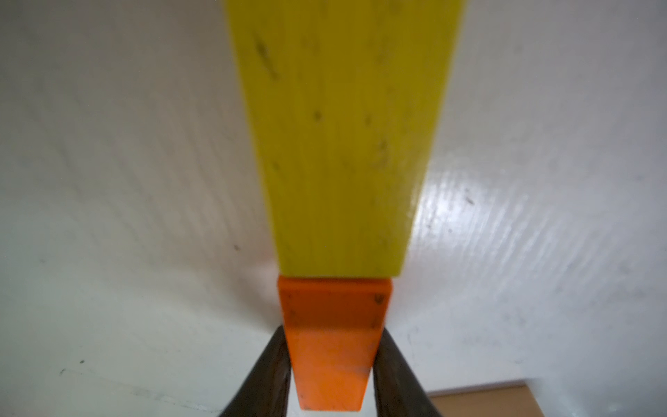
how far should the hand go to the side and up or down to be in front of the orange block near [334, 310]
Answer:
right: 1 mm / up: 34 mm
